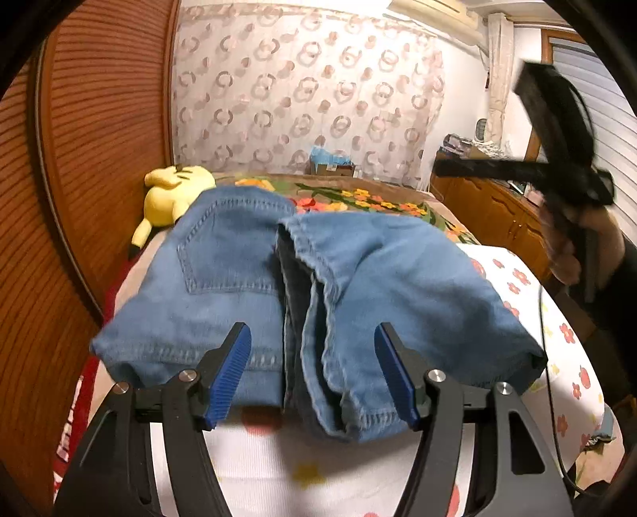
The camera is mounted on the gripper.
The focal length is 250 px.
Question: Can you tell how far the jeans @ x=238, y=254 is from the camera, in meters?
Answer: It's about 0.243 m away.

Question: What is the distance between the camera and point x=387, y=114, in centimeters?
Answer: It's roughly 162.6 cm from the lens.

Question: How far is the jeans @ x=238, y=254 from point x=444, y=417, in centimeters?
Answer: That's roughly 22.8 cm.

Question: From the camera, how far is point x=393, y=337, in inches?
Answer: It's 3.7 in away.

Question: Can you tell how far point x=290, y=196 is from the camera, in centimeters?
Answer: Looks like 107.5 cm.

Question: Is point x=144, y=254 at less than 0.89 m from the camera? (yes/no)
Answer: Yes

